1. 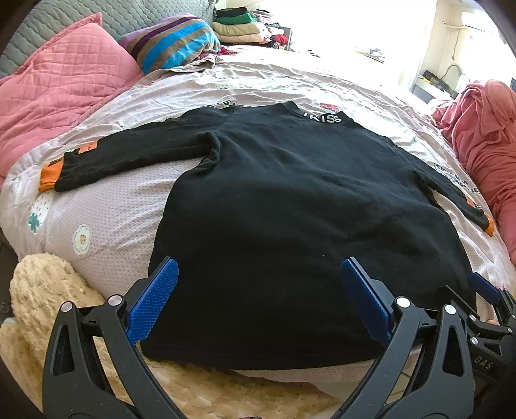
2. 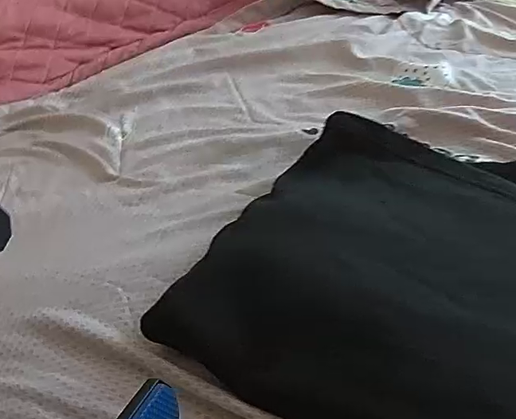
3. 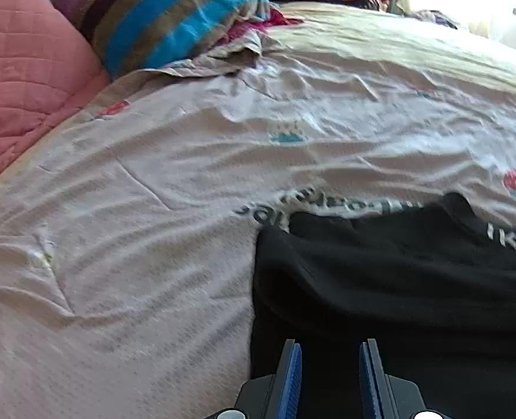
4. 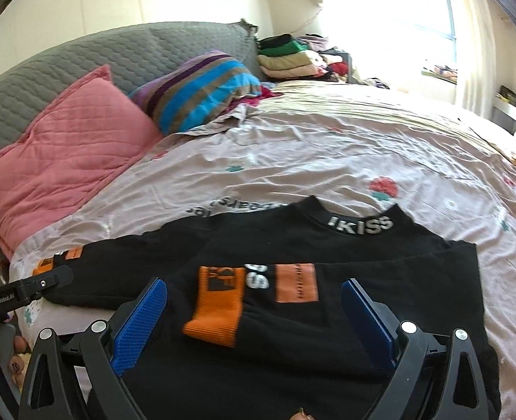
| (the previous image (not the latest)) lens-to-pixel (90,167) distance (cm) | 37.3 |
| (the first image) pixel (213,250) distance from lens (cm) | 16.1 |
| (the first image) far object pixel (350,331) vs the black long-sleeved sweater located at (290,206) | black long-sleeved sweater located at (290,206) |
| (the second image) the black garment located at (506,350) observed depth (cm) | 18.1 |
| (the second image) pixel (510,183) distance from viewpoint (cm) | 28.6 |
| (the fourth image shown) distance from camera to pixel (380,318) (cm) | 7.1 |
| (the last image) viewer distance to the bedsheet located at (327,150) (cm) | 45.7 |
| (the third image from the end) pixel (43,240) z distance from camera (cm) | 32.1 |
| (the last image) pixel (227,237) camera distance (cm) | 27.6 |
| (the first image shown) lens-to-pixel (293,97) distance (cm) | 47.8 |
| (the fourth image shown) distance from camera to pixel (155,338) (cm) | 16.8 |
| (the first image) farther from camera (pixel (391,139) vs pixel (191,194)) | pixel (391,139) |
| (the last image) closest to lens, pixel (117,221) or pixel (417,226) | pixel (417,226) |
